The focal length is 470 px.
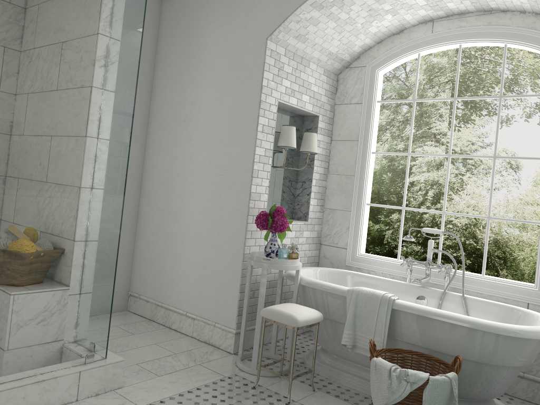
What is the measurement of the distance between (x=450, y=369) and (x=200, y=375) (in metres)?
1.77

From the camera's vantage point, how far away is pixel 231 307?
407 cm

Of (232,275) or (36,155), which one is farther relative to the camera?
(232,275)

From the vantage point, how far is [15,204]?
2.61 meters

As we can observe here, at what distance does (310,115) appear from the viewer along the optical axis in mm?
4827

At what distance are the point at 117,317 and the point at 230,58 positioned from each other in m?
2.80

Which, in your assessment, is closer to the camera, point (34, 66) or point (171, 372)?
point (34, 66)

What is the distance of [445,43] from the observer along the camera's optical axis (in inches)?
170

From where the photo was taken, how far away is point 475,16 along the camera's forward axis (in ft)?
13.7

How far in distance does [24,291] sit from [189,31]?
9.94 feet

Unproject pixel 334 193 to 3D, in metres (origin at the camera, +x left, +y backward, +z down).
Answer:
(-0.67, -4.92, 0.11)

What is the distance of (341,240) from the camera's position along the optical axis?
4.82 meters

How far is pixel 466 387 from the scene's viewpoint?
3.11 meters

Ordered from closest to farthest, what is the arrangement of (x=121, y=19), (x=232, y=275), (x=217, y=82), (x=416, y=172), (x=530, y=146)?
(x=121, y=19)
(x=232, y=275)
(x=217, y=82)
(x=530, y=146)
(x=416, y=172)

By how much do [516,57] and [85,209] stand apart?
8434mm

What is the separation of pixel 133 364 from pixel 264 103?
7.78 ft

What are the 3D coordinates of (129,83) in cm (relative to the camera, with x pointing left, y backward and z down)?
(94, -312, -67)

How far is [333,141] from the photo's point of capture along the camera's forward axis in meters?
4.97

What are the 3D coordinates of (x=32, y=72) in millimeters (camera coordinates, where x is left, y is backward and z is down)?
(1335, -2632, -621)

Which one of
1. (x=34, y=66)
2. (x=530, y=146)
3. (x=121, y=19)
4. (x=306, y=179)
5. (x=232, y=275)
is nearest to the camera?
(x=34, y=66)

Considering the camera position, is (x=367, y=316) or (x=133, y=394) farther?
(x=367, y=316)

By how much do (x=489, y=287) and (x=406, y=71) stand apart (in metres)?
6.93

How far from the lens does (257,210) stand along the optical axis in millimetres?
4129
